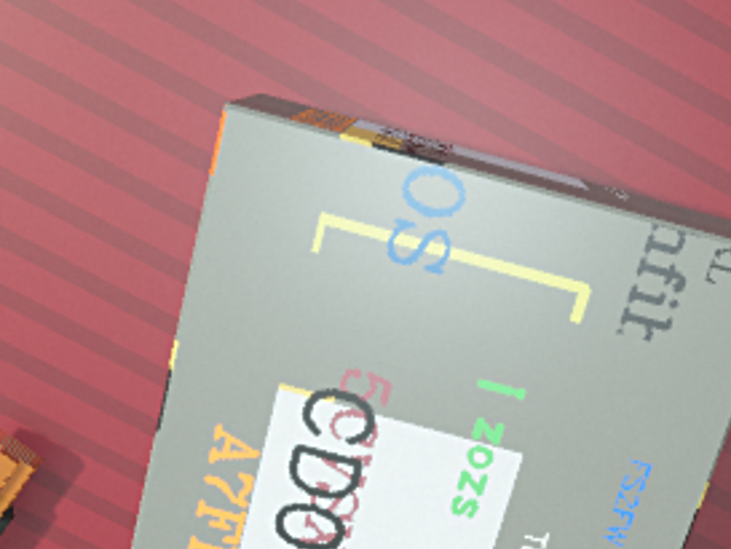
> Which object lies further away from the lens, point (172, 250) or the box seen at (416, 499)?
Point (172, 250).
> How far off is point (437, 274) from the box seen at (416, 499)?
1.7 in.
> Depth of point (437, 274) from the viewer?
7.6 in.
> Give the depth of point (81, 253) relative to the camera.
9.3 in.
> Using depth, how far is point (172, 250) from point (523, 448)?
3.4 in.
> Depth of point (9, 344) from the viewer?
9.5 in.
